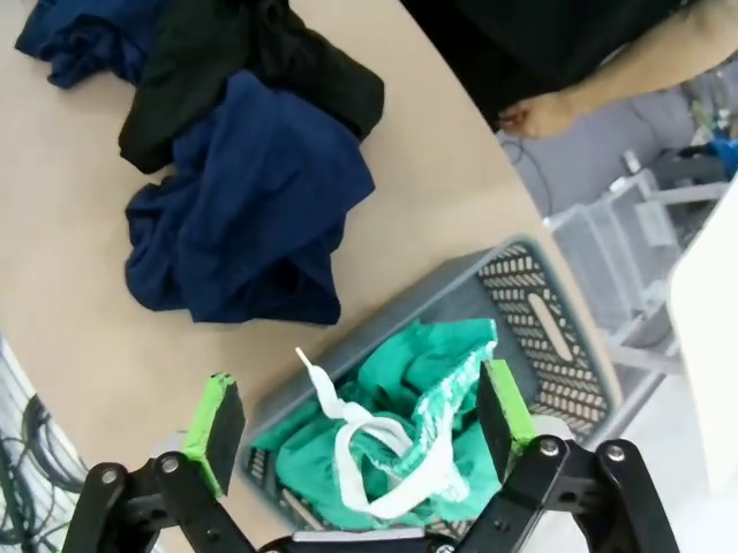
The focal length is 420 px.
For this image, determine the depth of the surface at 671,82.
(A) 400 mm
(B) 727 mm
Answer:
(A) 400 mm
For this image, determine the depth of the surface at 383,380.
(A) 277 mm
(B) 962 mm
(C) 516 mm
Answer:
(A) 277 mm
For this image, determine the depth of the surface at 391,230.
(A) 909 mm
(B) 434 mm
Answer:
(B) 434 mm
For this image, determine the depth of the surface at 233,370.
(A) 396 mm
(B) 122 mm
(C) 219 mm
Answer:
(A) 396 mm
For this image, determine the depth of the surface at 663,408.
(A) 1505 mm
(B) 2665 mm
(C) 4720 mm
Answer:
(A) 1505 mm
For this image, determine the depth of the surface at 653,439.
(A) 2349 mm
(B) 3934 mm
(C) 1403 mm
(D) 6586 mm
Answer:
(C) 1403 mm
